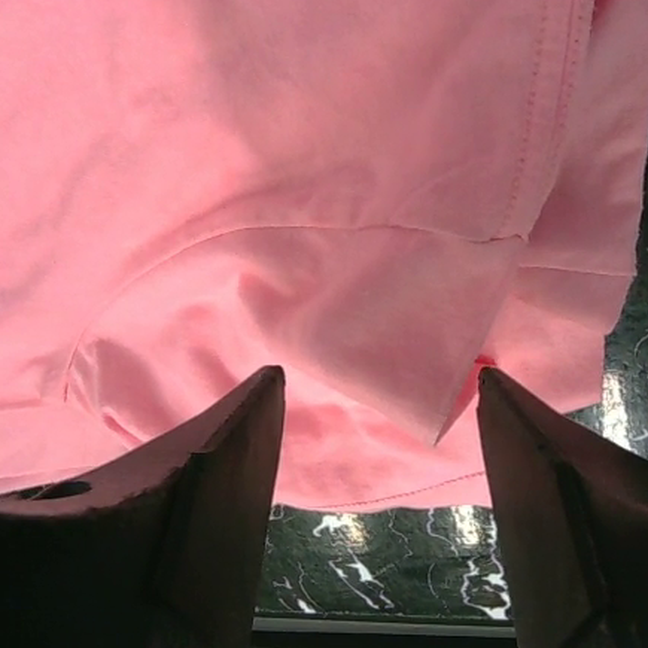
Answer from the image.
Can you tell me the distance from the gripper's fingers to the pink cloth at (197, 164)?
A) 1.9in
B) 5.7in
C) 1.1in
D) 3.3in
D)
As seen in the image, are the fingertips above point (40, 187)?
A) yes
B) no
B)
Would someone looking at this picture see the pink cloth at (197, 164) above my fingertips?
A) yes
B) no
A)
